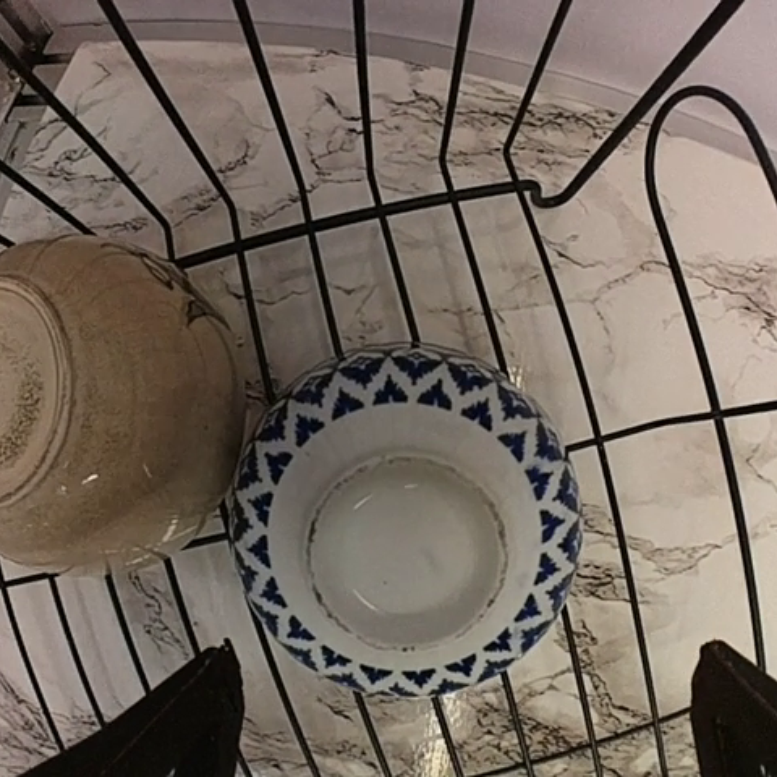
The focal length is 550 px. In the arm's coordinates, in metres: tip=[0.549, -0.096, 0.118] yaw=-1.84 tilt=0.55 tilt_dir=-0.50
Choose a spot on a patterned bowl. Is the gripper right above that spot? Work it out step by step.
Patterned bowl: pixel (405, 505)
Spot straight below the gripper: (447, 632)
Gap right in the image ≈ -0.010 m
Gap up in the image ≈ 0.033 m
Image right, in the arm's axes = (cos(yaw), sin(yaw)) = (cos(-1.84), sin(-1.84)) = (-0.266, -0.964)
Image up, in the arm's axes = (-sin(yaw), cos(yaw)) = (0.964, -0.266)
Move = gap right × image right + gap up × image up = -0.010 × (-0.266, -0.964) + 0.033 × (0.964, -0.266) = (0.034, 0.001) m
Target = tip + move = (0.549, -0.096) + (0.034, 0.001) = (0.583, -0.095) m
Length of the move = √(0.034² + 0.001²) = 0.034 m
Lined up (within 0.02 m)? 0.034 ≥ 0.02, so no
